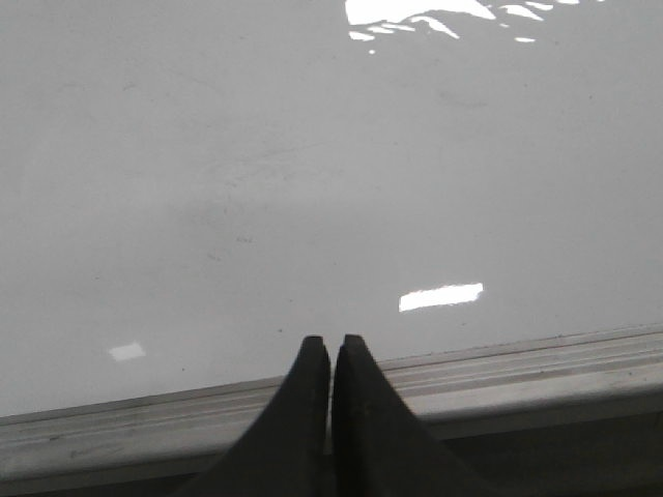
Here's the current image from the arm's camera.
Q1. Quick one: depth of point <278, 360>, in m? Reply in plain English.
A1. Along the camera's viewing axis, point <278, 360> is 0.175 meters out.

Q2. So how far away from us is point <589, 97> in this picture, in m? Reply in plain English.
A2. Seen from the camera, point <589, 97> lies at a depth of 0.169 meters.

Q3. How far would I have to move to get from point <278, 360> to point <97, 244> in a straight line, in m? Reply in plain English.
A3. The real-world distance between point <278, 360> and point <97, 244> is approximately 0.076 meters.

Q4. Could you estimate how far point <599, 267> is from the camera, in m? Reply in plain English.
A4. Point <599, 267> is at a depth of 0.167 meters.

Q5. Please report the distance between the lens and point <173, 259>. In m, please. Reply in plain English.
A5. The depth at point <173, 259> is 0.180 meters.

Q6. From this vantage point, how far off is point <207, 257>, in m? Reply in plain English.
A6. From the viewpoint of this photo, point <207, 257> is 0.179 meters away.

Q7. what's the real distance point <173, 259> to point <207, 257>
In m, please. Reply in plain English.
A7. The real-world distance between point <173, 259> and point <207, 257> is approximately 0.012 meters.

